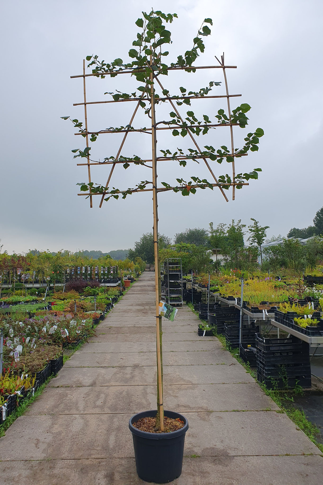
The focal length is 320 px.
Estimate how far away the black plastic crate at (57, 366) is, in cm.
499.6
